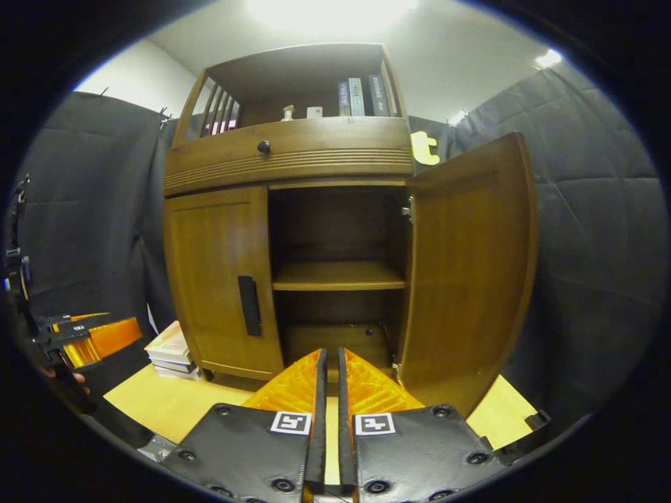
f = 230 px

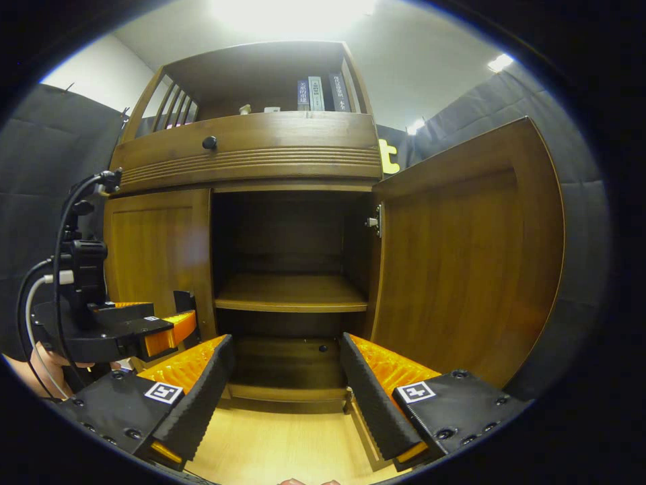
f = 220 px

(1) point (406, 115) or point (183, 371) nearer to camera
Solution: point (183, 371)
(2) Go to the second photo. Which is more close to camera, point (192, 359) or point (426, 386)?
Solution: point (426, 386)
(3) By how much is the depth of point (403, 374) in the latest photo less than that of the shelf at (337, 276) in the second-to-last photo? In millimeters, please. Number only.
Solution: 428
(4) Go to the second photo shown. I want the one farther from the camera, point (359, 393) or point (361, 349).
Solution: point (361, 349)
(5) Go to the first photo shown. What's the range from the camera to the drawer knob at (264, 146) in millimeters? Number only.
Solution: 390
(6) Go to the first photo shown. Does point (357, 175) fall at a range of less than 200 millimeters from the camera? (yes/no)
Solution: no
